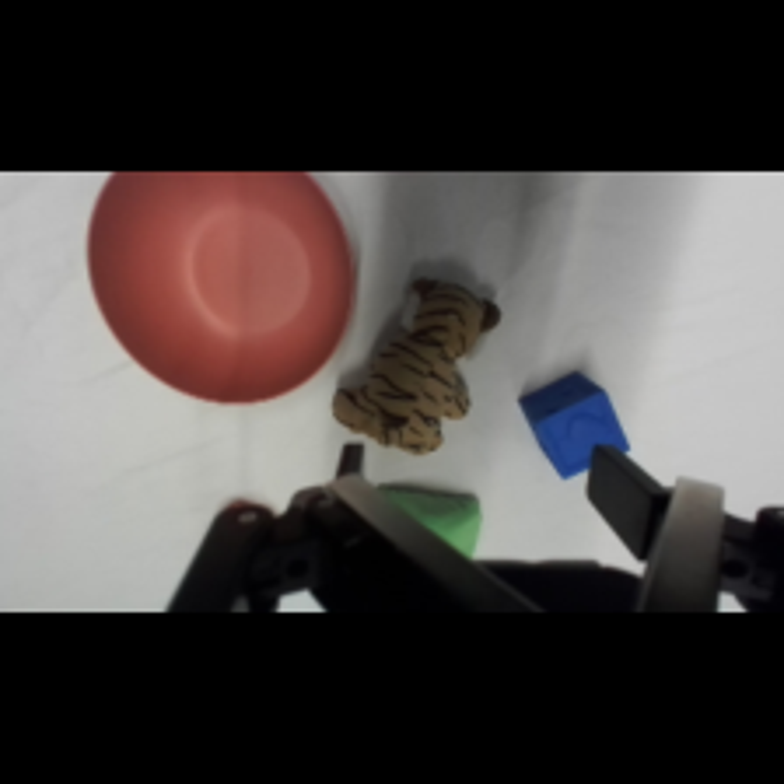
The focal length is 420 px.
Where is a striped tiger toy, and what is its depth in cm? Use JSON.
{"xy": [414, 386], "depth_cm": 28.8}
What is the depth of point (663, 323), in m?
0.348
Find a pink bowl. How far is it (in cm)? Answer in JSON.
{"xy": [225, 288], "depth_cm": 33.4}
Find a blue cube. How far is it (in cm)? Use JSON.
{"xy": [568, 418], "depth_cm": 31.7}
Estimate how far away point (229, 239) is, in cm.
32.4
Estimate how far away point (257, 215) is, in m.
0.319
